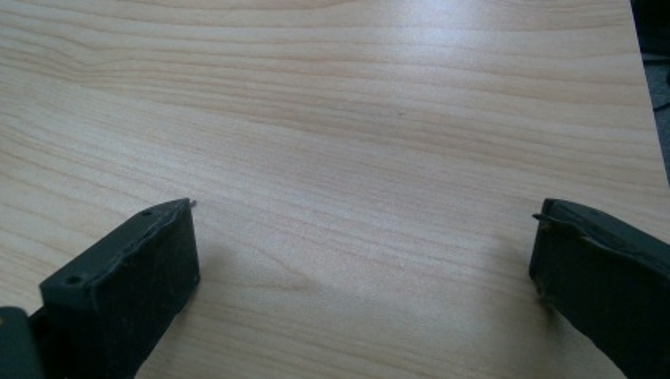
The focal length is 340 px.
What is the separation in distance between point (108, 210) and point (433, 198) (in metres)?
0.11

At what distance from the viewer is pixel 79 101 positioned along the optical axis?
14.3 cm

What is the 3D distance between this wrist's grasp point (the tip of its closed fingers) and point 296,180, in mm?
27

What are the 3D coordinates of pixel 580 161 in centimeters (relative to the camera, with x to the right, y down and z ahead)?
(8.7, -1.0, 12.0)

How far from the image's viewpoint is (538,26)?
149 mm

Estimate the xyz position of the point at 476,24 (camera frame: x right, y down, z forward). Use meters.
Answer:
(0.063, -0.074, 0.151)

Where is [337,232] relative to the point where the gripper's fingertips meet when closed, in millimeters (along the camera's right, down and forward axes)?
(-8, 6, 1)

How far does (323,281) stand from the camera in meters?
0.11

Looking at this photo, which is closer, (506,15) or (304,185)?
(304,185)

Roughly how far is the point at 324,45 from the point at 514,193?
0.10 m

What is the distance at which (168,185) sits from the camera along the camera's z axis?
12.5 cm

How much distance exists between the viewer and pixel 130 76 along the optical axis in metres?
0.15

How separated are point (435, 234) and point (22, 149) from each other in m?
0.16

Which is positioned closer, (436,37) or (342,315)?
(342,315)

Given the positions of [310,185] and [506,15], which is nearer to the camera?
[310,185]

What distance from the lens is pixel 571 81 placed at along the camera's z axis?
0.14m

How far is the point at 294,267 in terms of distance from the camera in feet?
0.36

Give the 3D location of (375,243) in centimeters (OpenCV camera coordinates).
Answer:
(1.4, 1.7, 11.1)

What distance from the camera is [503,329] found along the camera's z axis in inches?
3.89

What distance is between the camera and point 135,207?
12.1 cm

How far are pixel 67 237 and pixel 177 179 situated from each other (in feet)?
0.14

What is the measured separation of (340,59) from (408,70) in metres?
0.03

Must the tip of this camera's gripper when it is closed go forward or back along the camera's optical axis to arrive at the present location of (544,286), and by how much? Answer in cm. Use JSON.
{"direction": "back", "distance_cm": 2.9}

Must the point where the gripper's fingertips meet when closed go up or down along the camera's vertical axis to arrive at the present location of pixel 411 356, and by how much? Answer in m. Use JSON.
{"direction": "down", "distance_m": 0.039}

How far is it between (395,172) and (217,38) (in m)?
0.10
